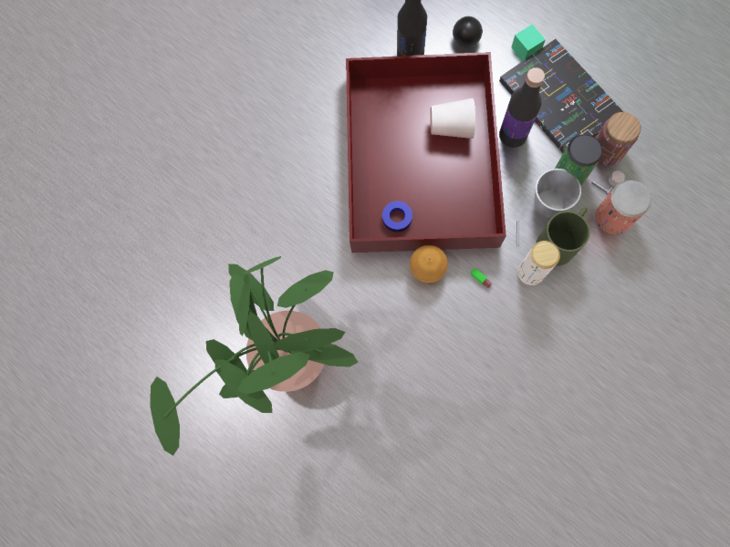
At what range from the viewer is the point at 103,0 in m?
1.533

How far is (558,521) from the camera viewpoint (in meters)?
1.209

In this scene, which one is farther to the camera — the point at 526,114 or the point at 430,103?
the point at 430,103

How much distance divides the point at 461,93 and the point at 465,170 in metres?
0.178

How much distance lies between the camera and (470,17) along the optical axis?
4.642 ft

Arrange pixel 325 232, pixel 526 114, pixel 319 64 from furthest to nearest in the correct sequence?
pixel 319 64, pixel 325 232, pixel 526 114

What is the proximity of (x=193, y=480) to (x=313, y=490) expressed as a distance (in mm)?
226

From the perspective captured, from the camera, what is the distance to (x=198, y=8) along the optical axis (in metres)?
1.518

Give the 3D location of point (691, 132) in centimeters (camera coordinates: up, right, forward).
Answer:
(29.5, 68.2, 139.3)

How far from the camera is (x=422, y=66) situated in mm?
1410

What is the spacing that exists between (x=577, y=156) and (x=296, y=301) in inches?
24.46

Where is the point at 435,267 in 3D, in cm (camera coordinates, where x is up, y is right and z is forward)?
(1.1, 13.5, 127.3)

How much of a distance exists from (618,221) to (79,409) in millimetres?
1101

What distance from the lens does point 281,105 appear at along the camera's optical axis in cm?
144.6

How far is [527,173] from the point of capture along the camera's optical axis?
1.384 meters

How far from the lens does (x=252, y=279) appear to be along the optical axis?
1.093 metres

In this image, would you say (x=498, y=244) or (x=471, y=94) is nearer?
(x=498, y=244)

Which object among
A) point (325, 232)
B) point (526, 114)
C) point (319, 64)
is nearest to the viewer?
point (526, 114)

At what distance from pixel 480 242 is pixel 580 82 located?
42.6 cm

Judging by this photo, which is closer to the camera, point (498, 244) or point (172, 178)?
point (498, 244)

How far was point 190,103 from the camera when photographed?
1456 millimetres

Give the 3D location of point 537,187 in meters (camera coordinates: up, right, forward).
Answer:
(0.171, 0.342, 1.319)

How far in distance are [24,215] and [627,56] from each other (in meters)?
1.333
